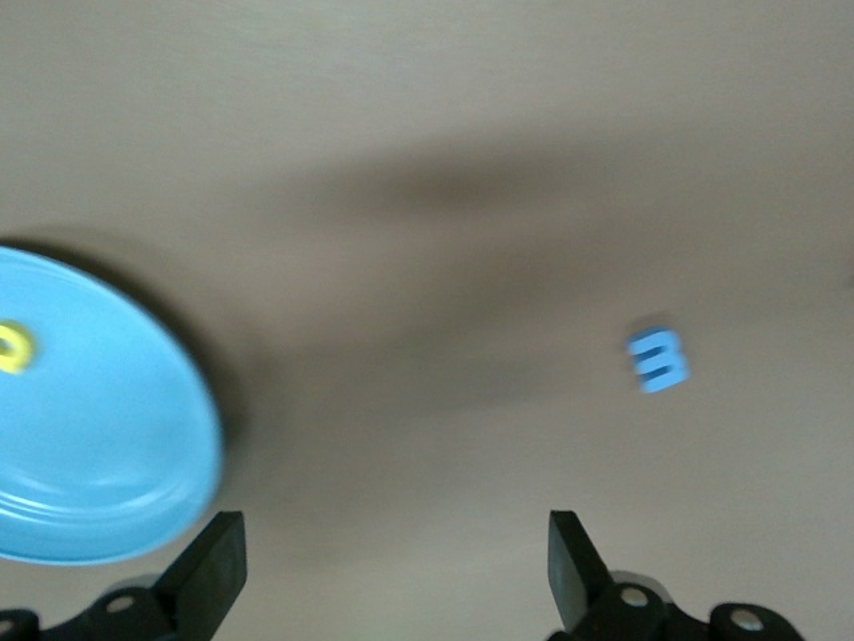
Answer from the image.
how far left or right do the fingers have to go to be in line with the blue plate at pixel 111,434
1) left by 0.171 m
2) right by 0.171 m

1) left by 0.171 m

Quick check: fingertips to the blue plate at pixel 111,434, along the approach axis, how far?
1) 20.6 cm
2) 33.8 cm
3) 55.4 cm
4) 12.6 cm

4) 12.6 cm

